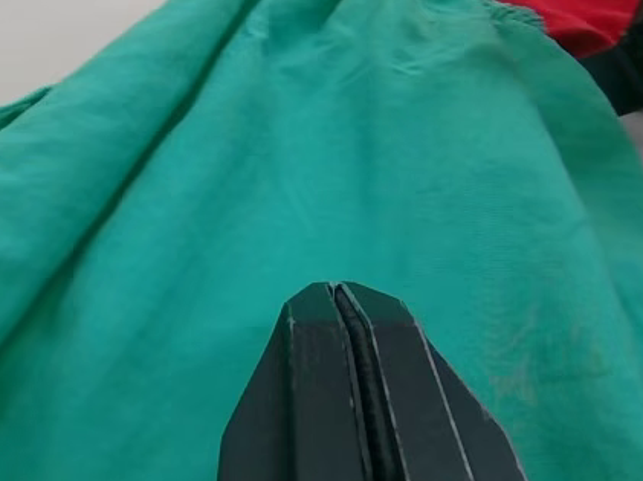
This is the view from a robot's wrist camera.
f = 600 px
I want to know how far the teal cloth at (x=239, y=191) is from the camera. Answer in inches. 5 inches
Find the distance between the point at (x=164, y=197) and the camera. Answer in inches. 5 inches
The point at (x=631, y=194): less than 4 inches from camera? No
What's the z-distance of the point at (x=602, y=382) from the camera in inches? 4 inches
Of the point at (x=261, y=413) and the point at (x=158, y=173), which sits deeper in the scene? The point at (x=158, y=173)
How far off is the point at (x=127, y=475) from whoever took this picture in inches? 3 inches
